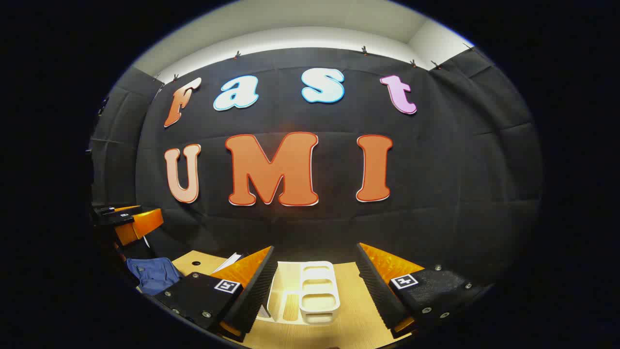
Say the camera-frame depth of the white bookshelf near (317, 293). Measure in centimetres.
Maybe 28.9 cm.

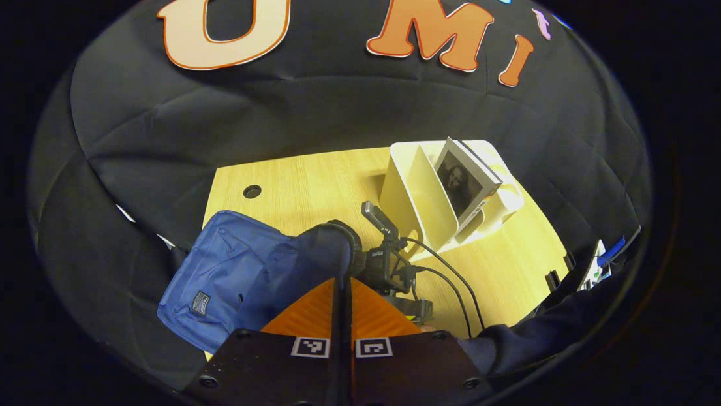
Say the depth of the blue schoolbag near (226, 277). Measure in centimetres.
Maybe 29.1 cm.

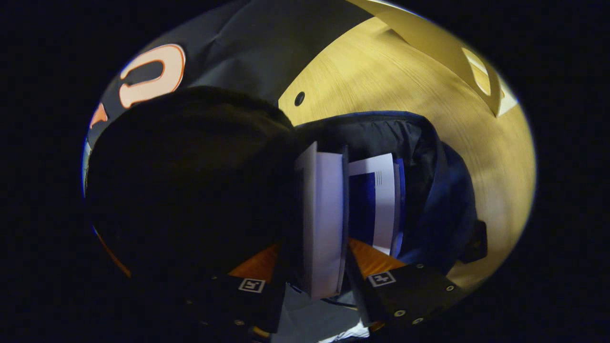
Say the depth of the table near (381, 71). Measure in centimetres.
Maybe 19.5 cm.

